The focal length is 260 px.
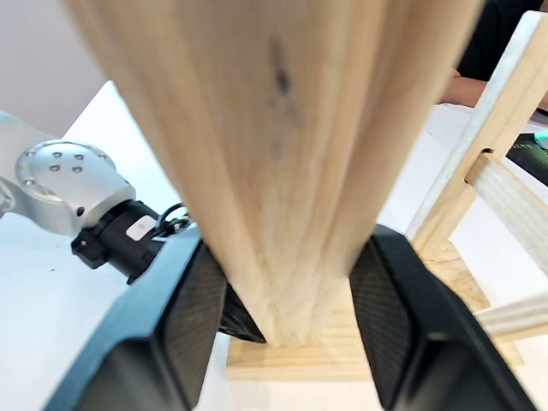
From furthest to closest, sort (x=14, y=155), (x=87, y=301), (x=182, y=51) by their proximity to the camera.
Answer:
(x=87, y=301) → (x=14, y=155) → (x=182, y=51)

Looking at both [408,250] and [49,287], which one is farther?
[49,287]

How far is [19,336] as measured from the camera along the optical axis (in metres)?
0.209

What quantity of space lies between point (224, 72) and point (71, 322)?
0.876ft

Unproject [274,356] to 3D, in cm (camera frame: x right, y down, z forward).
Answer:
(-0.2, 10.8, 20.4)

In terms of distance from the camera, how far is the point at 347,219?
6.4 cm

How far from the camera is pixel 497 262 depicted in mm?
276

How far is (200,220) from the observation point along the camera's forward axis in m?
0.065

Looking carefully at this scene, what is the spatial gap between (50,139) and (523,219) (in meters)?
0.316

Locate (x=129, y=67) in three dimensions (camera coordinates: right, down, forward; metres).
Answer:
(-0.025, -0.026, 0.044)

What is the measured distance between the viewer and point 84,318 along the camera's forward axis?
0.732 ft

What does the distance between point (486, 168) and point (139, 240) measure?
0.820 feet

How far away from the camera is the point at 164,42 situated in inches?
1.62

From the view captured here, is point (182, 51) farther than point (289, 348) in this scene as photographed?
No

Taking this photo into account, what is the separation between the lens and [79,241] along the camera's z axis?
19.7cm

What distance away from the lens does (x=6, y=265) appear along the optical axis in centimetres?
25.5

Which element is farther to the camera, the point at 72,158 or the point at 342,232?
the point at 72,158

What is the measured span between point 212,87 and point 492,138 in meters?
0.183

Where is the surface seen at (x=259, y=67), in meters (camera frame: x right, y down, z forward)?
(-0.003, -0.025, 0.043)

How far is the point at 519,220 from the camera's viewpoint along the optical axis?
0.135 meters

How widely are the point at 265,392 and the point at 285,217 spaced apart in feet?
0.592

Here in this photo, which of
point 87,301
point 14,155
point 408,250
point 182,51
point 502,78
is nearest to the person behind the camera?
point 182,51
